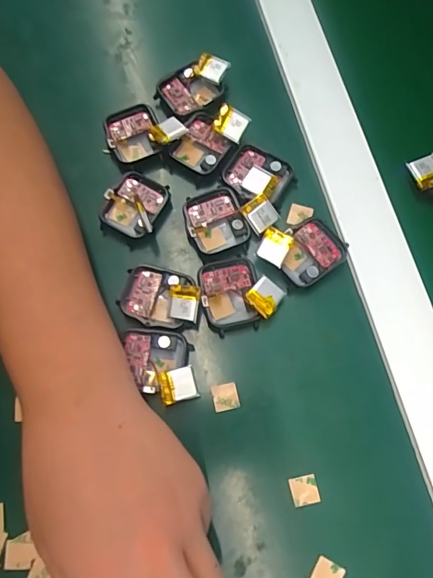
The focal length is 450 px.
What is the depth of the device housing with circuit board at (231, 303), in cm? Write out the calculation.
Edges: (209, 263), (223, 337)
Real size: about 4.8 cm
Size in the image = sqrt((223 - 209)^2 + (337 - 263)^2) = 75 px
Distance from the camera = focal length * real size / size in the image = 450 * 4.8 / 75 = 28.8 cm
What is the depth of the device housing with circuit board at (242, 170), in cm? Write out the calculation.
Edges: (231, 159), (282, 195)
Real size: about 4.2 cm
Size in the image = sqrt((282 - 231)^2 + (195 - 159)^2) = 62 px
Distance from the camera = focal length * real size / size in the image = 450 * 4.2 / 62 = 30.5 cm
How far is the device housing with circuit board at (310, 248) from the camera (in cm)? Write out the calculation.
Edges: (283, 272), (336, 235)
Real size: about 4.2 cm
Size in the image = sqrt((336 - 283)^2 + (272 - 235)^2) = 65 px
Distance from the camera = focal length * real size / size in the image = 450 * 4.2 / 65 = 29.1 cm
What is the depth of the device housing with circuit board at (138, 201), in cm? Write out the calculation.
Edges: (146, 176), (118, 231)
Real size: about 4.2 cm
Size in the image = sqrt((146 - 118)^2 + (231 - 176)^2) = 62 px
Distance from the camera = focal length * real size / size in the image = 450 * 4.2 / 62 = 30.5 cm
